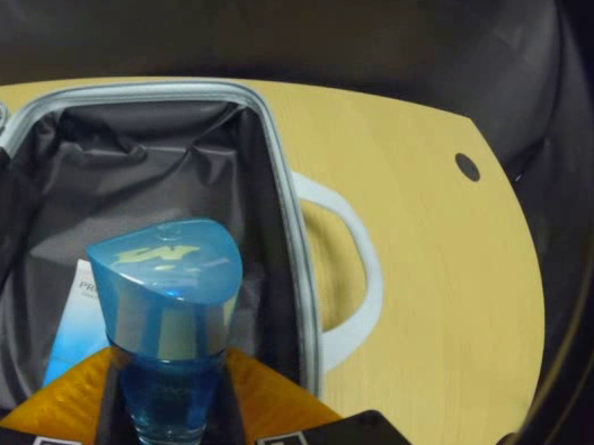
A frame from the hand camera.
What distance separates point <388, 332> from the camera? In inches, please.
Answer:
11.3 in.
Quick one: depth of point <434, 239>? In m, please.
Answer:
Around 0.354 m.
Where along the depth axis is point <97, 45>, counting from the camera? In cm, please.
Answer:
39.0 cm.
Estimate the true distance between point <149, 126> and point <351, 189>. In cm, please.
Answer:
21.8 cm or so.
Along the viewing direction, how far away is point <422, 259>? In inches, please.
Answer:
Around 13.2 in.
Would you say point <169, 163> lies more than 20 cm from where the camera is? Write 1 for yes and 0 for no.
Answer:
1
